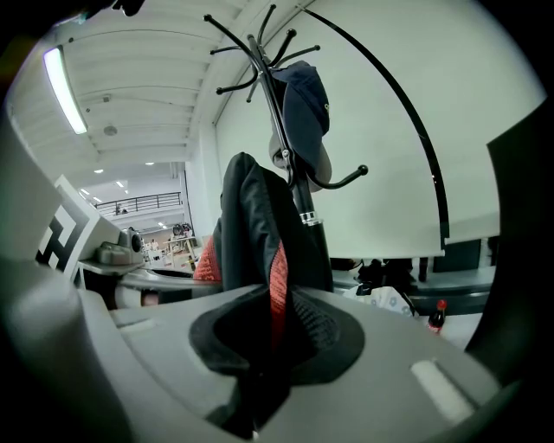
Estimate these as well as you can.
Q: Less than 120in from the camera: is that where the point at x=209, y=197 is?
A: yes
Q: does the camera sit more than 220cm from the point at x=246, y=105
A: no
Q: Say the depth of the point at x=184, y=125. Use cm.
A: The depth is 167.0cm.
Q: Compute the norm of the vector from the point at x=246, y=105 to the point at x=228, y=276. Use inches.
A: My estimate is 55.4in.
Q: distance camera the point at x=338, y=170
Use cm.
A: I'd estimate 50.9cm.
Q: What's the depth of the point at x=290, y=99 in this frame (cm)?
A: It's roughly 14.7cm from the lens.
